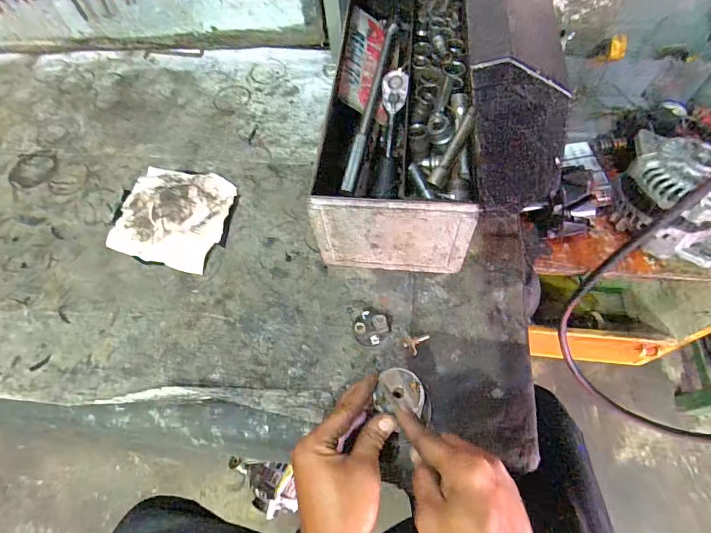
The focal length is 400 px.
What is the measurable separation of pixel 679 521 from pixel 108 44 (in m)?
1.593

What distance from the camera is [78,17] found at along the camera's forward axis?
78.9cm

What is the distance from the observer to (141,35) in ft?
2.636

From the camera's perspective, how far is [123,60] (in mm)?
829

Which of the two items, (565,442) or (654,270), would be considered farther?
(654,270)

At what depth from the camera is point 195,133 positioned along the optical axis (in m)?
0.710

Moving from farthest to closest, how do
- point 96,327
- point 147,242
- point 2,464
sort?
point 2,464
point 147,242
point 96,327

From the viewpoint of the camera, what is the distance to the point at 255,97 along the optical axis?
2.446 ft

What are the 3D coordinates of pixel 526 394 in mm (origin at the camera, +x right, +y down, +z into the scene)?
(198, 148, 457)

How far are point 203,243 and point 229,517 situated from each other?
65.9 centimetres

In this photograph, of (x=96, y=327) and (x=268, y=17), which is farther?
(x=268, y=17)

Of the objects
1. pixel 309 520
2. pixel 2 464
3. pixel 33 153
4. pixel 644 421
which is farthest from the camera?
pixel 2 464

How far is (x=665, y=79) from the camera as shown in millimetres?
716

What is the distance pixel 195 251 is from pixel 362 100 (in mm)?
330

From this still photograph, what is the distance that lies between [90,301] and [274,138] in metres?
0.374

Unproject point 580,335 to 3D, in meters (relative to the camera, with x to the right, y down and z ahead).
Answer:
(0.532, 0.164, 0.931)

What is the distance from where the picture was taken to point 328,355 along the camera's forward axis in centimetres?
50.3

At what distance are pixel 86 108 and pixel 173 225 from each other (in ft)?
1.236

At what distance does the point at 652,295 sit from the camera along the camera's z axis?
924 millimetres

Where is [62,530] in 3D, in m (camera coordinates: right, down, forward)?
(-0.683, 0.615, 0.955)

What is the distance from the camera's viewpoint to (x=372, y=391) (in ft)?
1.289

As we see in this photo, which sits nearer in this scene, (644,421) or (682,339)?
(682,339)
